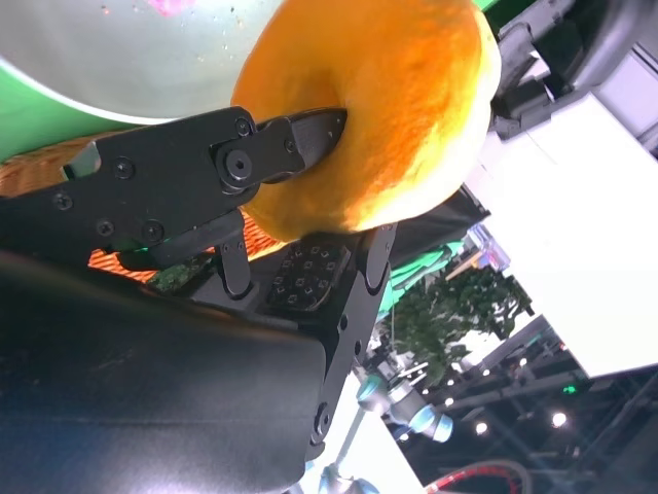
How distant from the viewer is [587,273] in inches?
83.06

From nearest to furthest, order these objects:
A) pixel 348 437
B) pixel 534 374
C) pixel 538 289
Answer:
pixel 348 437 → pixel 538 289 → pixel 534 374

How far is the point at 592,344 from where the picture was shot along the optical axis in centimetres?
222.4

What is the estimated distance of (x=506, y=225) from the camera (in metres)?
2.463

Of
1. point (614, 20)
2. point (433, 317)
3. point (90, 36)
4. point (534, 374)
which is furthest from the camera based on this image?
point (534, 374)

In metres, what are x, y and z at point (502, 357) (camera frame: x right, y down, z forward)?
(2.270, 1.502, 5.357)

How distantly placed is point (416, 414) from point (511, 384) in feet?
16.254

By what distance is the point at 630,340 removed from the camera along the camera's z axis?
2.036 metres

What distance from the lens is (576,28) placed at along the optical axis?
0.248 meters

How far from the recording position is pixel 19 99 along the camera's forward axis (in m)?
0.254

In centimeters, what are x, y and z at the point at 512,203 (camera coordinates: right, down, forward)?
(106.8, -25.6, 237.8)

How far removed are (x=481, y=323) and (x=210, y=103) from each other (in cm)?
433.9

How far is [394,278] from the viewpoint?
103.8cm

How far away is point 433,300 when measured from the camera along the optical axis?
415.5cm

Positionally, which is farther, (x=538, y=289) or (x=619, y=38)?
(x=538, y=289)

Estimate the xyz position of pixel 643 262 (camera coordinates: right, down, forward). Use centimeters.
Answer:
(146.0, 7.9, 186.4)

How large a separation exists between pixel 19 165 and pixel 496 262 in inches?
44.60

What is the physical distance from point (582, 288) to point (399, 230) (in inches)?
64.50

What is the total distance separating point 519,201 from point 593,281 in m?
0.584

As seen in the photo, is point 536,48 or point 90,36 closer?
point 90,36

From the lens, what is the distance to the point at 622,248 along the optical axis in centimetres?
192.0

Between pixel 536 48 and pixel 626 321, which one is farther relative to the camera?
pixel 626 321

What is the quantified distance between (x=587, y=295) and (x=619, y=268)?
252 millimetres
